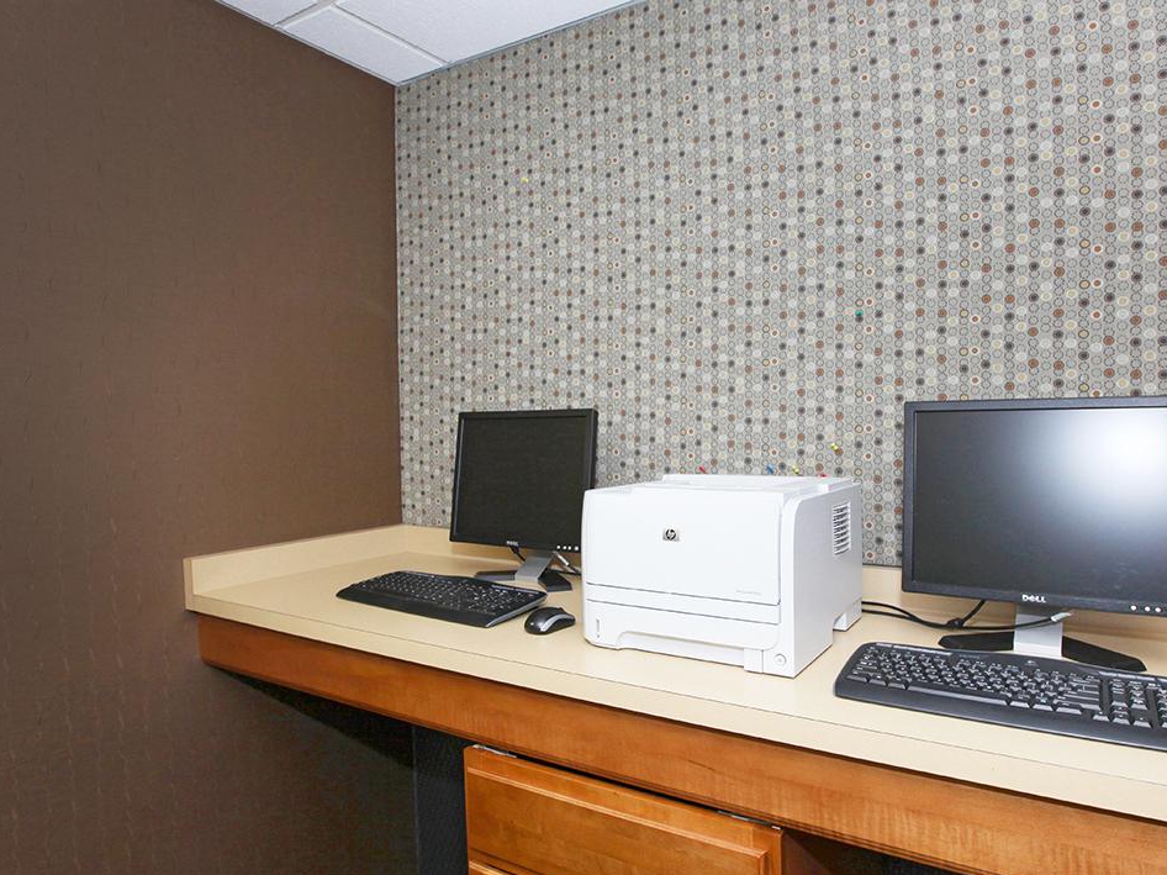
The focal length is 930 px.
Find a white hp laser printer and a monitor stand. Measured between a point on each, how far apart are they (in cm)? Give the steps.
White hp laser printer: pixel (722, 567), depth ~ 117.8 cm
Monitor stand: pixel (1043, 643), depth ~ 123.0 cm
Gap in the image plane ~ 44.3 cm
Depth gap = 123.0 - 117.8 = 5.2 cm
Total distance = sqrt(gap in the image plane**2 + depth gap**2) = sqrt(44.3**2 + 5.2**2) = 44.6 cm
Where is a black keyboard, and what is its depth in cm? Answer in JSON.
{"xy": [1057, 699], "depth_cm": 101.3}
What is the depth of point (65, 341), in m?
1.464
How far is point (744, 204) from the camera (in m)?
1.622
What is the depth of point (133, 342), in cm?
155.9
